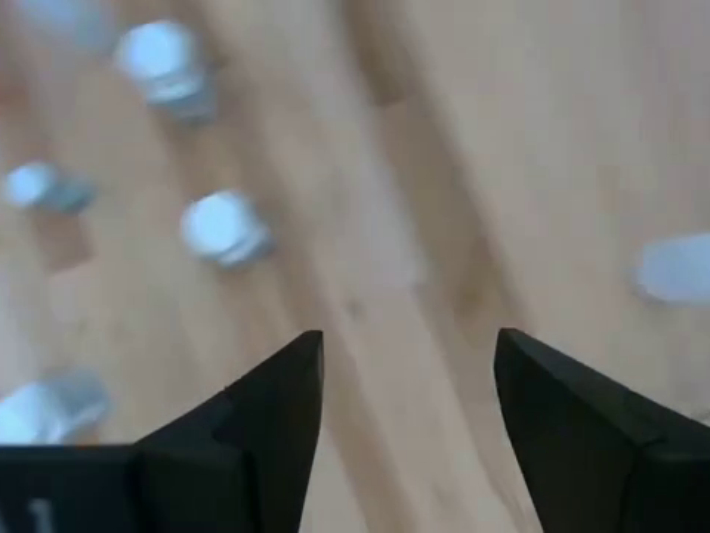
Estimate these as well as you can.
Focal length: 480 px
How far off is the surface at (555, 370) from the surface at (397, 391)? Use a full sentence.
A straight line from the surface at (397, 391) to the surface at (555, 370) would be 33.9 cm long.

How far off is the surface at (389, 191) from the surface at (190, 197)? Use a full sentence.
A straight line from the surface at (190, 197) to the surface at (389, 191) would be 17.1 cm long.

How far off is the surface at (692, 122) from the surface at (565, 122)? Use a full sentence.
A straight line from the surface at (565, 122) to the surface at (692, 122) would be 11.2 cm long.

